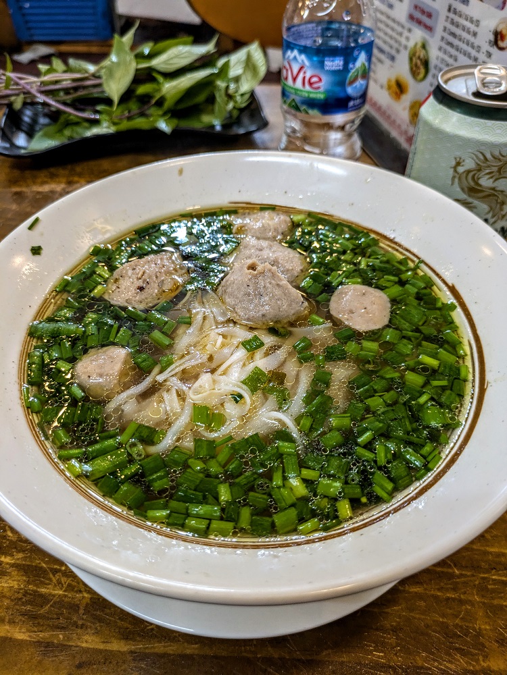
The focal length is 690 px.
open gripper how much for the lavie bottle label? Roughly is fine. About 6 cm.
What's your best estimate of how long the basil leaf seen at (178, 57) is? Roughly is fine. About 6 cm.
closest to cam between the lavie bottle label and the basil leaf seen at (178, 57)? The lavie bottle label.
